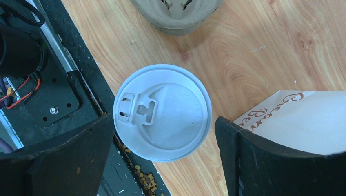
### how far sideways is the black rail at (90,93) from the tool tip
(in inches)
5 in left

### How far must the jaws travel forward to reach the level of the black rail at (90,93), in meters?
0.09 m

